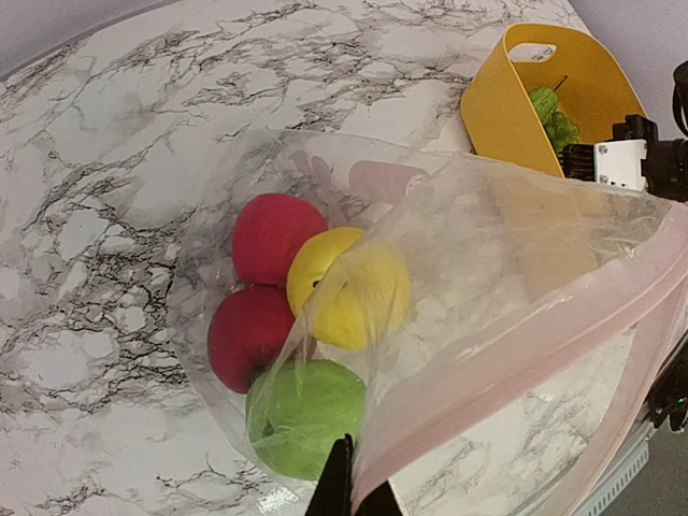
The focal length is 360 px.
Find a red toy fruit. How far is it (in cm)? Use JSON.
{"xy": [275, 223], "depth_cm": 24.0}
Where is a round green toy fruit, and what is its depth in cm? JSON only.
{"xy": [299, 413], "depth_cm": 18.5}
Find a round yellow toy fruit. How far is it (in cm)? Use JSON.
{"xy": [359, 303], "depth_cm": 20.8}
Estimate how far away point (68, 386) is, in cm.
24.8
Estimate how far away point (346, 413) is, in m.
0.184
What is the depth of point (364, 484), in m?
0.069
